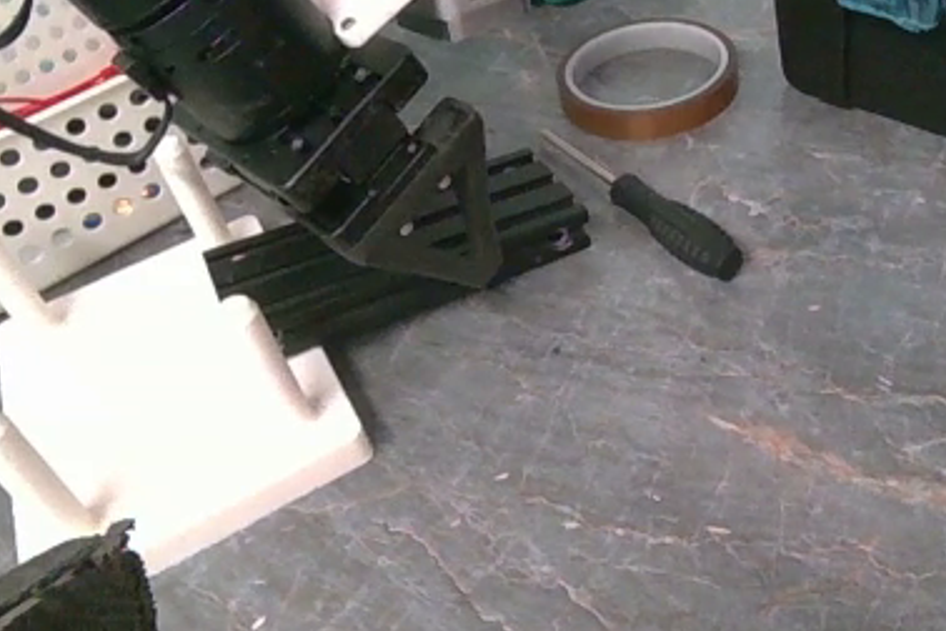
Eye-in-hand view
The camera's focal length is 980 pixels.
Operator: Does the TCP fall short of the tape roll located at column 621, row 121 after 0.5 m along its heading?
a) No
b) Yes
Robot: a) No
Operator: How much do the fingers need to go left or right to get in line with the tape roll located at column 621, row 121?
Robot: right by 15 mm
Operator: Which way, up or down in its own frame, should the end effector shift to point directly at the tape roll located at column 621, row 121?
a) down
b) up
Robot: a) down
